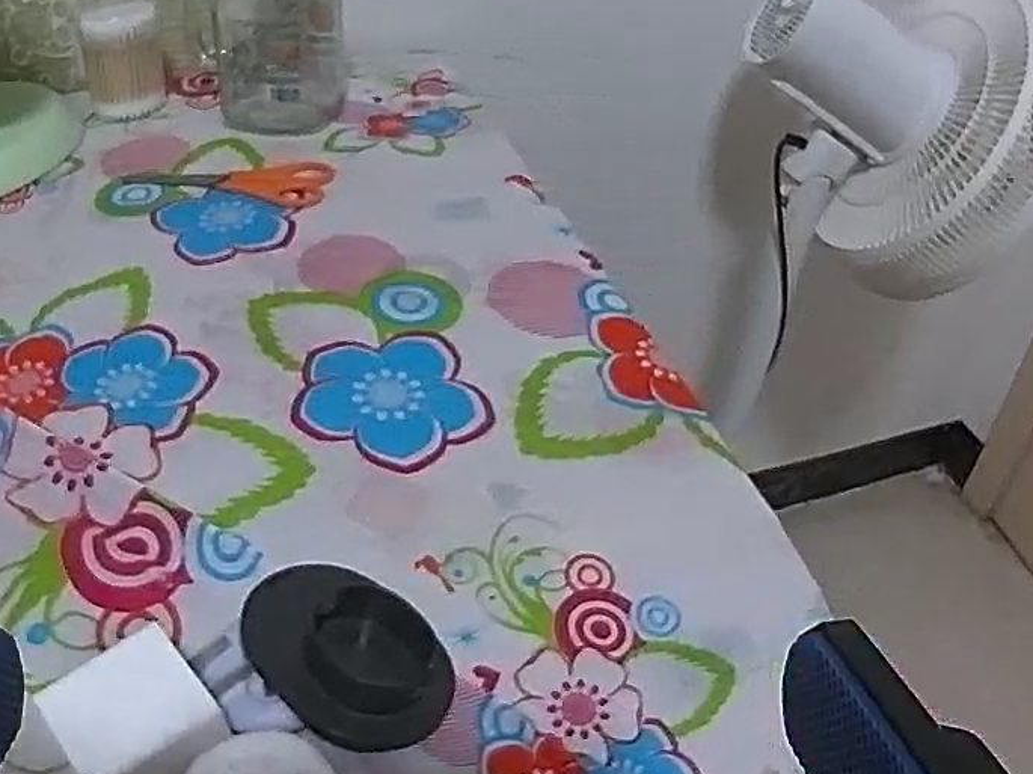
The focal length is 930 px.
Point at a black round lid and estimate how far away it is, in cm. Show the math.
Pixel: (344, 648)
Edges: (292, 709), (404, 601)
Span in pixels = √((404 − 292)² + (709 − 601)²) = 156 px
Physical span ≈ 4.7 cm
Distance = focal length × physical span ÷ span in pixels = 930 × 4.7 ÷ 156 = 28.0 cm
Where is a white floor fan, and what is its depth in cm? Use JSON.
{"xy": [947, 116], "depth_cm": 60.5}
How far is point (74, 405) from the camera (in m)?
0.38
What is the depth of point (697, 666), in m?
0.28
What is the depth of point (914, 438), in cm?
125.2
